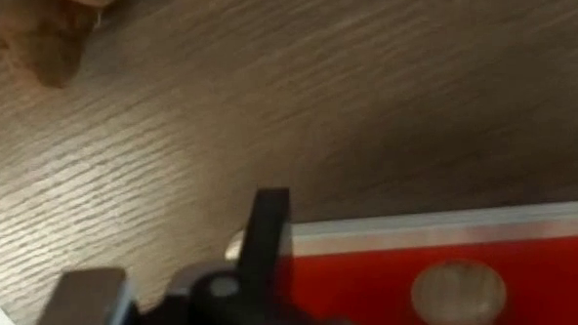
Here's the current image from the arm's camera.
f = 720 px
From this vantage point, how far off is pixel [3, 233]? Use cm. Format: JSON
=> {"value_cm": 27.1}
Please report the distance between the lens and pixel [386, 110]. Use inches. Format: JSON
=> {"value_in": 8.7}
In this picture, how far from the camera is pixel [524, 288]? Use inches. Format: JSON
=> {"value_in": 7.6}
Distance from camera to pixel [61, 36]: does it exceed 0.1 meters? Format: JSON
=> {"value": true}
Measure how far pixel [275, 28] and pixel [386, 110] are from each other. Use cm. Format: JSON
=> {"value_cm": 4.2}
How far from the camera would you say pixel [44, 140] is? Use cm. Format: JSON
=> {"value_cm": 24.9}
